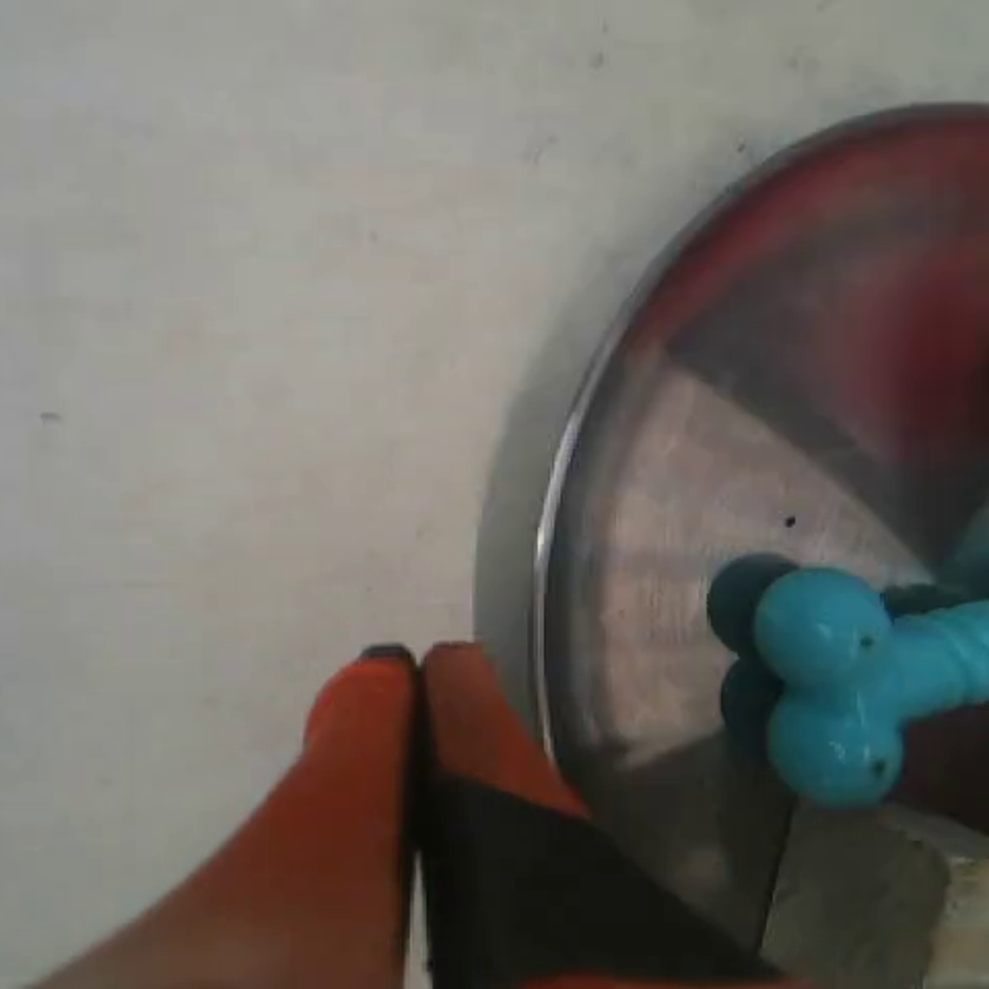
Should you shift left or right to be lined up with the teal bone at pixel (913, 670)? right
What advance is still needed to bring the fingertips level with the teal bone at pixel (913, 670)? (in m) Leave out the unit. 0.108
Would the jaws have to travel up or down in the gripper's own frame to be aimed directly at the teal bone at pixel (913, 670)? down
